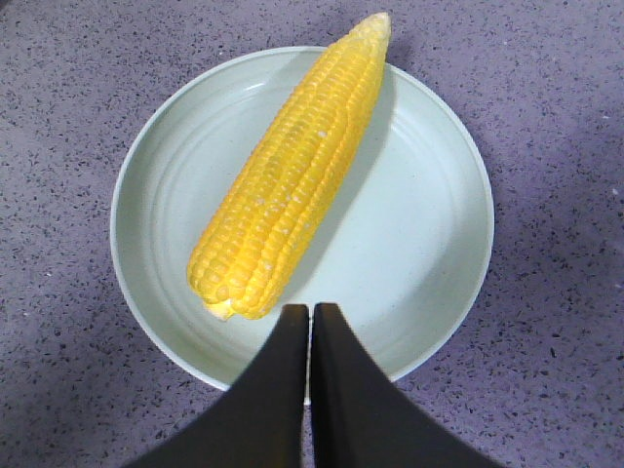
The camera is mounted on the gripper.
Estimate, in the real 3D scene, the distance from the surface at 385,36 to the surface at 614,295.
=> approximately 0.185 metres
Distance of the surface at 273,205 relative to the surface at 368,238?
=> approximately 0.068 metres
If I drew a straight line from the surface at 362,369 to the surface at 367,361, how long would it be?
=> approximately 0.003 metres
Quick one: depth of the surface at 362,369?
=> approximately 0.086 metres
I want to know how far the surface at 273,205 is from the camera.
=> approximately 0.220 metres
